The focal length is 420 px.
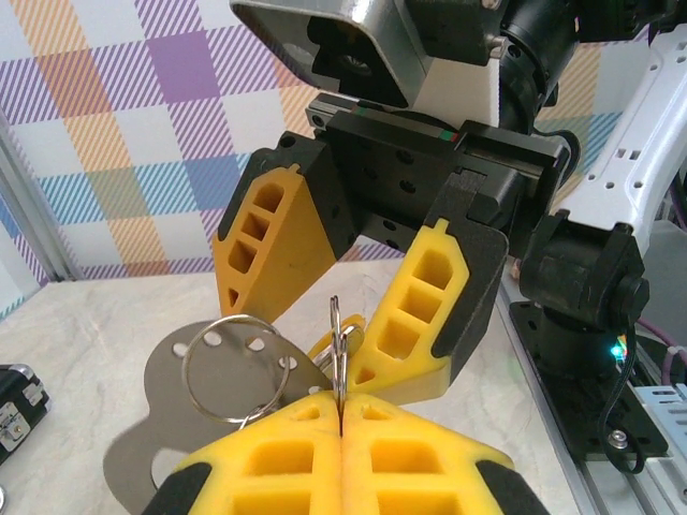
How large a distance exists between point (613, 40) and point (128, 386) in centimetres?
51.4

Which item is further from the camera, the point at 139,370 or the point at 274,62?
the point at 274,62

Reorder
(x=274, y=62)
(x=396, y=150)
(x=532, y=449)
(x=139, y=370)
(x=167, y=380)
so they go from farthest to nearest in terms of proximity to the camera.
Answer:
(x=274, y=62), (x=139, y=370), (x=532, y=449), (x=396, y=150), (x=167, y=380)

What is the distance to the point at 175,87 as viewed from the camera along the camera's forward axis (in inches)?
24.53

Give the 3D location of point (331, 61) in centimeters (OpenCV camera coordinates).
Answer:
(-0.2, -5.5, 11.7)

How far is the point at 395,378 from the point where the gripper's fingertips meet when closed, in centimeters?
3.1

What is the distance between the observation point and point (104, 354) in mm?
523

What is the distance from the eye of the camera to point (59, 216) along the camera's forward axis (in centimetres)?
74.4

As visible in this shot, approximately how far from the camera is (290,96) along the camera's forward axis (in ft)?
2.020

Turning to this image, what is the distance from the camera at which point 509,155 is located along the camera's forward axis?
5.21 inches

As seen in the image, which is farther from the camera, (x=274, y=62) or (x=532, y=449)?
(x=274, y=62)

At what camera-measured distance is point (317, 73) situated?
0.417ft

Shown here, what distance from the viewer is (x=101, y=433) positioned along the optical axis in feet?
1.349

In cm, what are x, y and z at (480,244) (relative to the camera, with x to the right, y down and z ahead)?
(4.1, -0.4, 11.9)

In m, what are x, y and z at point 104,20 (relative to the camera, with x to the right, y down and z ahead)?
(-0.327, -0.334, 0.585)

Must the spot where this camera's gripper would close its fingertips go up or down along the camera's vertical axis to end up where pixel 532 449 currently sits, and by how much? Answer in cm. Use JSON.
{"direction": "down", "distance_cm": 12.0}

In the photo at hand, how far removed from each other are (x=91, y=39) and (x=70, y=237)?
13.77 inches

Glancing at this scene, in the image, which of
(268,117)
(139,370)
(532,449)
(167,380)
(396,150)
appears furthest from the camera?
(268,117)

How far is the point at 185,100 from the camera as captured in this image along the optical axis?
0.631m

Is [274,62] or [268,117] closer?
[274,62]

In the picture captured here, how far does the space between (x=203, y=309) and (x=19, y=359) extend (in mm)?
235

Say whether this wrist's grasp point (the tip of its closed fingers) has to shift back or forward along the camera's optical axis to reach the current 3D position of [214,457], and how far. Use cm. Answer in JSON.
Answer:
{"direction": "back", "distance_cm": 2.7}

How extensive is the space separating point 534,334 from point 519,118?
0.330m

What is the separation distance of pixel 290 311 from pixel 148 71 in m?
0.411

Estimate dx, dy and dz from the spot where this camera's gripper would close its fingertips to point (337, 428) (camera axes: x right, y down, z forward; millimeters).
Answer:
(-1, -5, -19)

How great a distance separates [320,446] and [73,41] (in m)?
0.738

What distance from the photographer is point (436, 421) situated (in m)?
0.375
